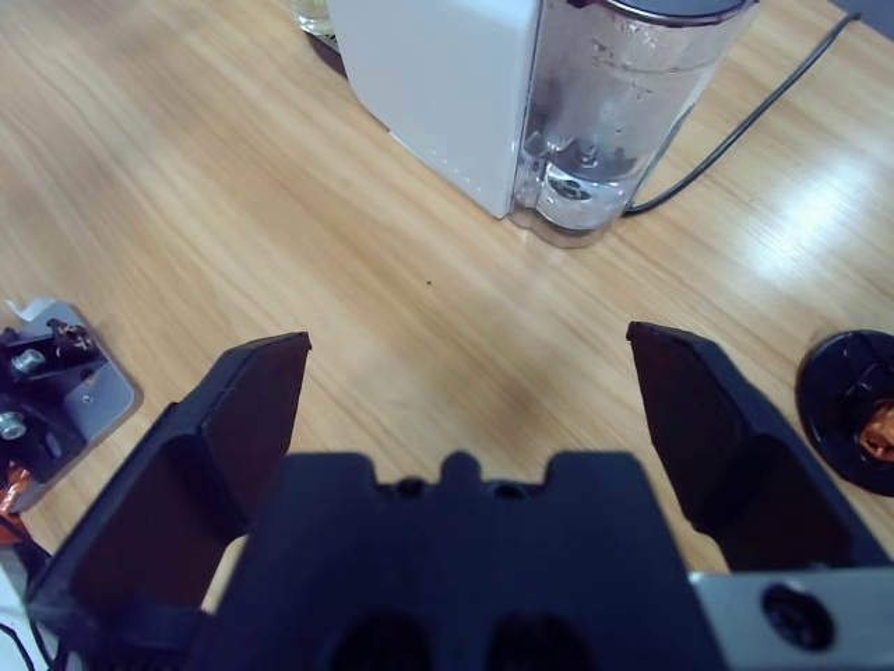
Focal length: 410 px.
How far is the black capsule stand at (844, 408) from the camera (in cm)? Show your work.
Actual span: about 9.9 cm
Edges: (844, 332), (844, 478)
Apparent span = 478 - 332 = 146 px
Depth = focal length * actual span / apparent span = 410 * 9.9 / 146 = 27.8 cm
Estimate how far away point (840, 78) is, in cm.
35.7
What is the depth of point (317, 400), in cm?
28.1
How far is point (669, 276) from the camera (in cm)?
30.4
